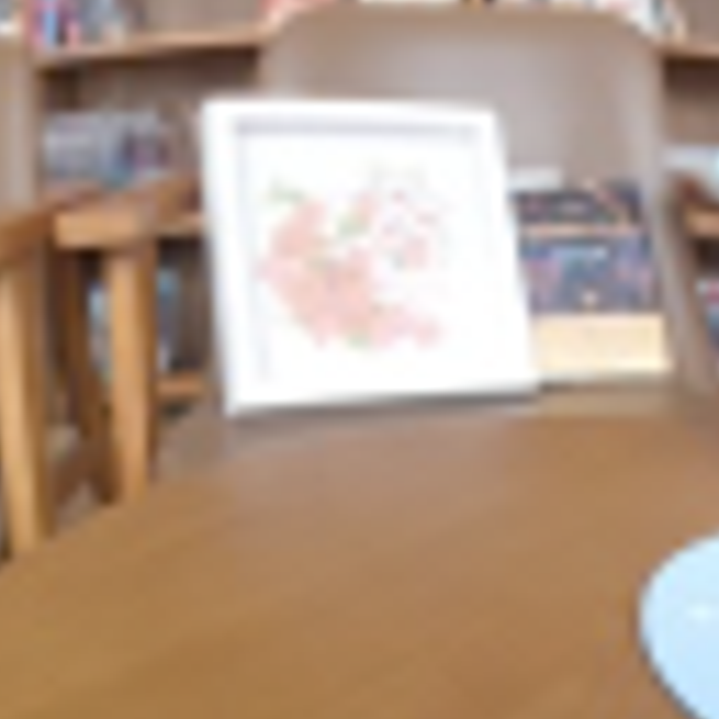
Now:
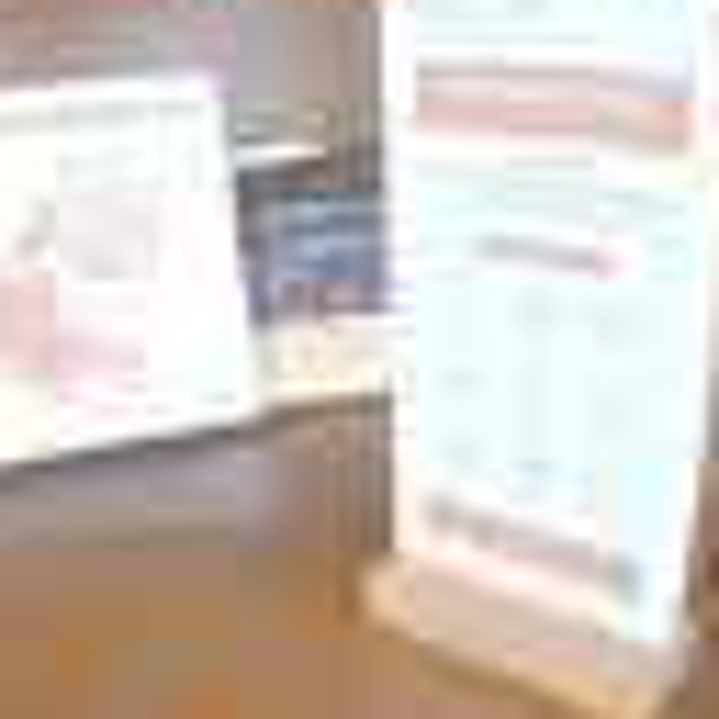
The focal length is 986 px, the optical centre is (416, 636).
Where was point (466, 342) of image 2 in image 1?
out of view
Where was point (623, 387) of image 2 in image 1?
out of view
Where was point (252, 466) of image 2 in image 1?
[542, 418]
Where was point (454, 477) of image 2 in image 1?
out of view
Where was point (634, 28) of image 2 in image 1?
out of view
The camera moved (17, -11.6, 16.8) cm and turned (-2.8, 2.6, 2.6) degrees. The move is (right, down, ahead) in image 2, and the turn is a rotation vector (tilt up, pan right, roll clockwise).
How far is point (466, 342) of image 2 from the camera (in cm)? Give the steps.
In image 1: out of view, so can't triangulate
Depth by eye: about 28.0 cm
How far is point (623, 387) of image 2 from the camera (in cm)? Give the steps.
In image 1: out of view, so can't triangulate
Depth by eye: about 25.7 cm
